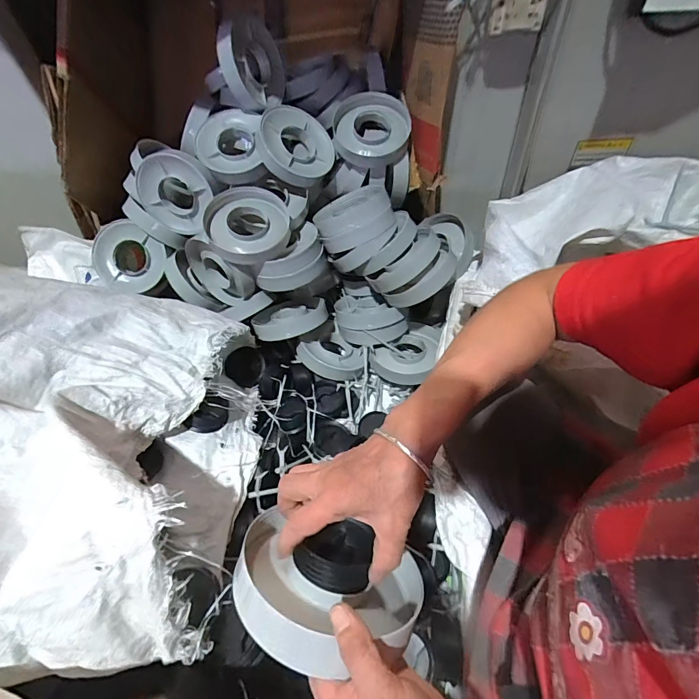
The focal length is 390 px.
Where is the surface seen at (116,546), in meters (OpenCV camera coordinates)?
(-0.233, 0.196, 0.385)

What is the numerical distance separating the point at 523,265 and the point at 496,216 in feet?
0.384

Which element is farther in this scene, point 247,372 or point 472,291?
point 247,372

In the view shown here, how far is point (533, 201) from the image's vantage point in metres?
0.676

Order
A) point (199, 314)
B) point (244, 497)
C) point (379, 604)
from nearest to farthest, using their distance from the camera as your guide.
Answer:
point (379, 604) → point (244, 497) → point (199, 314)

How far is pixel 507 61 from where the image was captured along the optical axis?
0.746 metres

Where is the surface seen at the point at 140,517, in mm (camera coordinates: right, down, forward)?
(-212, 171, 391)

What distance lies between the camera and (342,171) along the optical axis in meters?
0.838

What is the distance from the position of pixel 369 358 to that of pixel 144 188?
0.574 meters

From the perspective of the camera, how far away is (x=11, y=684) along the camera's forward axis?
0.401 m

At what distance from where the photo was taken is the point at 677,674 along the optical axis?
0.517 feet

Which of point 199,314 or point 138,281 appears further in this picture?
point 138,281

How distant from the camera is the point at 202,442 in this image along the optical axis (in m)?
0.610

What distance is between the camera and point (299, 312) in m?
0.794

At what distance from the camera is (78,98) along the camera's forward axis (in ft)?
2.556

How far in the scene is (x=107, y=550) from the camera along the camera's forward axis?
38.3cm

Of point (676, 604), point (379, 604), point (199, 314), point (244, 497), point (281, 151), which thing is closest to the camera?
point (676, 604)

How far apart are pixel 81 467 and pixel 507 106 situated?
3.117 ft

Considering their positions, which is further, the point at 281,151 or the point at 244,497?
the point at 281,151

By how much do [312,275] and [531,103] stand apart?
56.6cm

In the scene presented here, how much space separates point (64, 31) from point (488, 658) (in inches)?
48.36

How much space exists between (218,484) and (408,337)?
1.540 ft

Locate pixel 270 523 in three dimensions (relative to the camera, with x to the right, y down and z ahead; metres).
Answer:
(-0.079, 0.172, 0.382)
